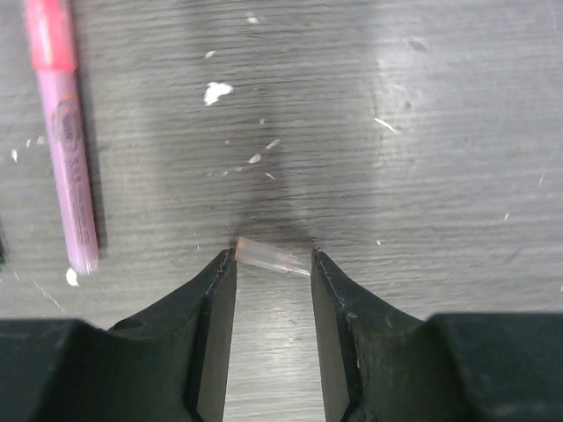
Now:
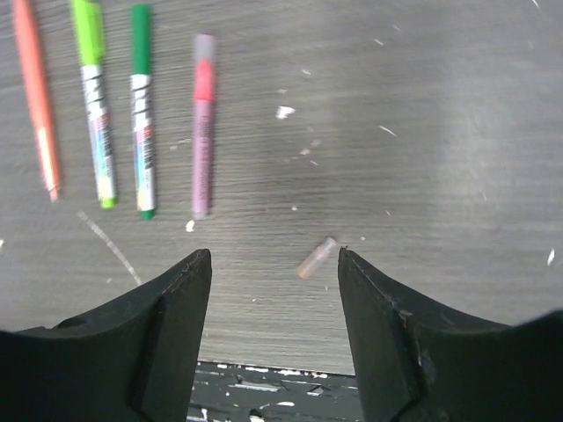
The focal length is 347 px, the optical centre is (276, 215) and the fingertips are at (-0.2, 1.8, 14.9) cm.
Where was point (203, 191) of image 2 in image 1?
[84, 230]
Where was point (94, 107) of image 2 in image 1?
out of view
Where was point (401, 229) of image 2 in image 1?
[395, 262]
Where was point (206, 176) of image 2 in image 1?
[85, 206]
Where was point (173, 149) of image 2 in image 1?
[16, 156]
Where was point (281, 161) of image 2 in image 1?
[215, 174]
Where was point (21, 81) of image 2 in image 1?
out of view
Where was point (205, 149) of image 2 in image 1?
[73, 160]
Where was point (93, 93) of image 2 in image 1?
out of view
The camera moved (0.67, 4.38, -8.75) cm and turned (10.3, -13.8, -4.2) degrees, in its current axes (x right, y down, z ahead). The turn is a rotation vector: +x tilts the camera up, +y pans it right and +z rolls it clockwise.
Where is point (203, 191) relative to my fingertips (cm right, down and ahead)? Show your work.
In image 1: (84, 230)
Lens distortion: small
Corrected for the turn = (84, 230) rotated by (-10.3, 13.8, 4.2) degrees = (177, 279)
Parallax in y = 279 − 191 = 88 px
Pixels from centre = 279 − 215 = 64 px
Depth = (focal length × move down − pixels from centre × move ahead) ÷ parallax = (347 × 4.38 − 64 × (-8.75)) ÷ 88 = (1519.86 − (-560)) ÷ 88 = 2079.86 ÷ 88 = 23.6 cm
Right of the camera = (x − centre x) × depth ÷ focal length = (203 − 276) × 23.6 ÷ 347 = -5.0 cm
Down from the camera = (y − centre y) × depth ÷ focal length = (191 − 215) × 23.6 ÷ 347 = -1.6 cm
Offset = (right, down, depth) − fingertips = (-5.0, -1.6, 23.6) − (-0.2, 1.8, 14.9) = (-4.8, -3.4, 8.7) cm
Would closing now pinch that exact spot? no
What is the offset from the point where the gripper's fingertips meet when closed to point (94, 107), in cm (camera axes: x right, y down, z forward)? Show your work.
In image 1: out of view, so can't triangulate
Estimated depth ≈ 24.1 cm
Right of the camera ≈ -12.8 cm
Down from the camera ≈ -7.6 cm
Offset = (right, down, depth) − fingertips = (-12.8, -7.6, 24.1) − (-0.2, 1.8, 14.9) = (-12.6, -9.4, 9.2) cm
Would closing now pinch that exact spot? no
